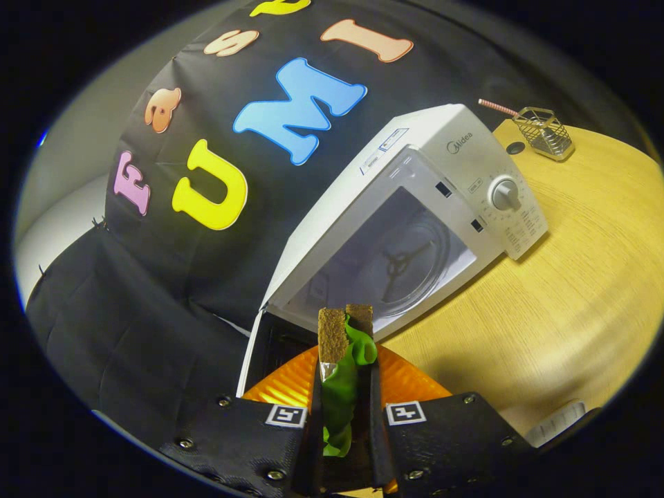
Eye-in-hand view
[INFO] measured depth of the orange plate located at (409, 384): 8.2 cm
[INFO] the point at (507, 261) camera range: 26.5 cm
[INFO] farther of the point at (482, 265) and the point at (391, 167): the point at (482, 265)
[INFO] the point at (178, 163) camera range: 64.8 cm
[INFO] measured depth of the point at (182, 328): 78.9 cm
